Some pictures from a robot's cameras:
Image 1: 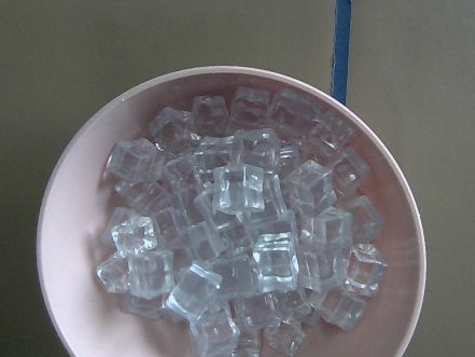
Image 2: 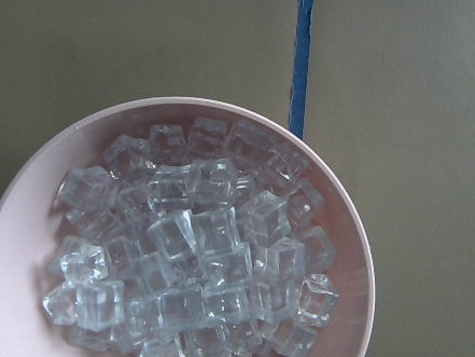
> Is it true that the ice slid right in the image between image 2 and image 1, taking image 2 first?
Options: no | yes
no
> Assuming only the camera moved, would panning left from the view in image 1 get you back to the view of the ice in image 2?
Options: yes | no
yes
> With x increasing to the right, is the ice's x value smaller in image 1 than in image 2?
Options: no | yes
yes
